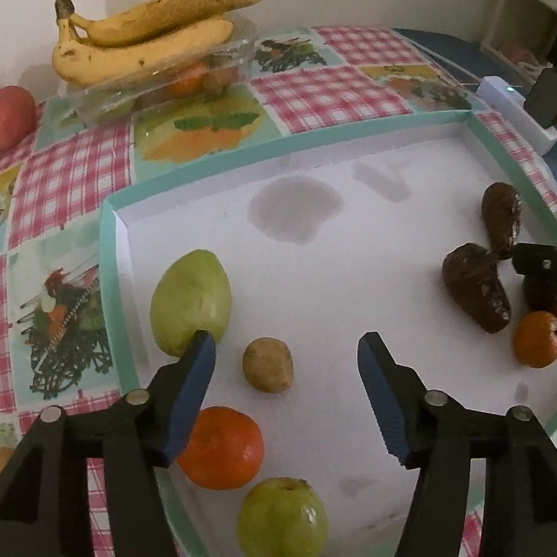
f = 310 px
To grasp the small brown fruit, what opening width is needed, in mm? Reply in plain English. roughly 24 mm
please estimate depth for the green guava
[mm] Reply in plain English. About 130 mm.
